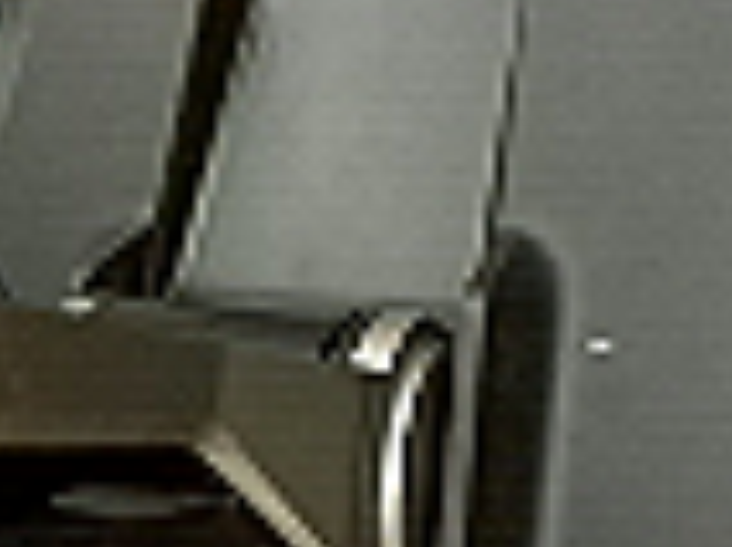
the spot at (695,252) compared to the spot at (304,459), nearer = The spot at (304,459)
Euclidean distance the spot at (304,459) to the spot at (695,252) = 20.6 cm
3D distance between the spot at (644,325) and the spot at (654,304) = 1.0 cm
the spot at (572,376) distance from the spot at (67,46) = 36.5 cm
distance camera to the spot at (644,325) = 40.5 cm
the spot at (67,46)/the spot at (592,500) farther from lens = The spot at (67,46)
